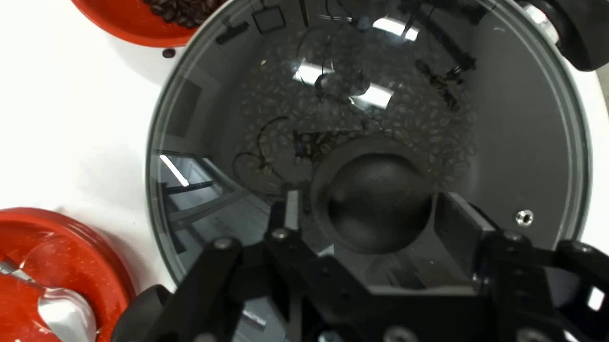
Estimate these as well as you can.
From the camera, how far is the spot at [256, 289]?
Estimated at 0.115 meters.

From the camera, how far is the black knob at [381, 204]?
Estimated at 0.158 meters.

From the camera, how far is the spot at [383, 223]?
Estimated at 0.159 meters.

From the camera, how far is the spot at [214, 48]?
Estimated at 0.201 meters.

From the camera, how far is the spot at [236, 127]?
Estimated at 0.272 meters.

From the camera, how far is the spot at [351, 318]?
Estimated at 0.079 meters.

Could you work out the distance between the black knob at [381, 204] and the spot at [214, 48]?
Best guess: 0.130 meters.

How far off is the spot at [351, 318] from the spot at [547, 30]?
About 0.200 meters.

